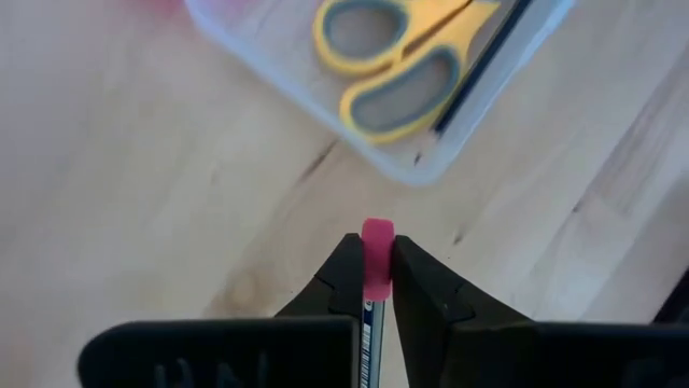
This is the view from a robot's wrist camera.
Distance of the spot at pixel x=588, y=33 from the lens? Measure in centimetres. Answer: The spot at pixel x=588, y=33 sits about 20.0 centimetres away.
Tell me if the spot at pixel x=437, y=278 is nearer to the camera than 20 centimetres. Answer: Yes.
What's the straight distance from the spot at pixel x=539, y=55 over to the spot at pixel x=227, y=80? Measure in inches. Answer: The distance is about 6.8 inches.
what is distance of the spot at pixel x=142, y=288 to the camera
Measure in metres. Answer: Somewhere near 0.178 metres.
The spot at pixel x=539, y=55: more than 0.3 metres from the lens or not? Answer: No.
